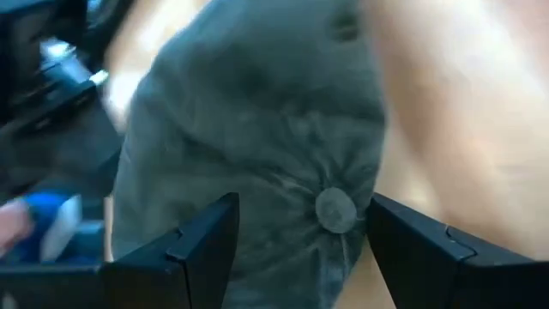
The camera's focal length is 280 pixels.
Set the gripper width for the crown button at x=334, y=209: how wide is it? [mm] Close to 15 mm.
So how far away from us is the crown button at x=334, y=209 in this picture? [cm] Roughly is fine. That's 11 cm.
